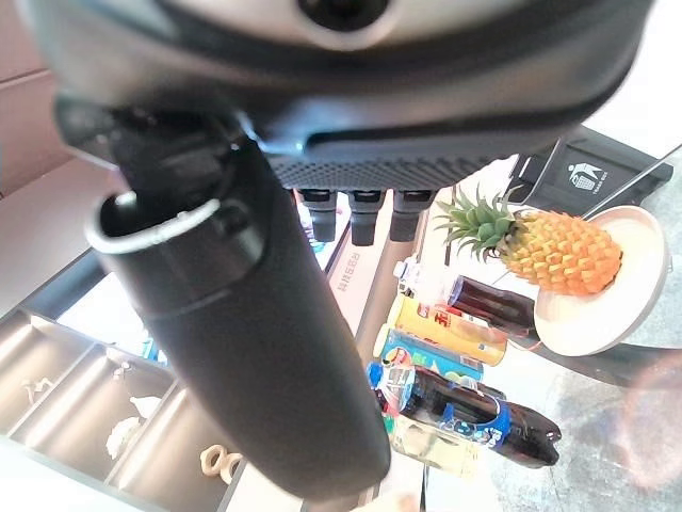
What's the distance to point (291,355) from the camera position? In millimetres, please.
75 millimetres
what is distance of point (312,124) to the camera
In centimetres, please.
5.5 centimetres
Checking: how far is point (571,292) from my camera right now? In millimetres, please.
367 millimetres
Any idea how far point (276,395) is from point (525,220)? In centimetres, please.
37.1 centimetres
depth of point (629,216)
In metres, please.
0.352 metres
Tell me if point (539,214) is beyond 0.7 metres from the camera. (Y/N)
N
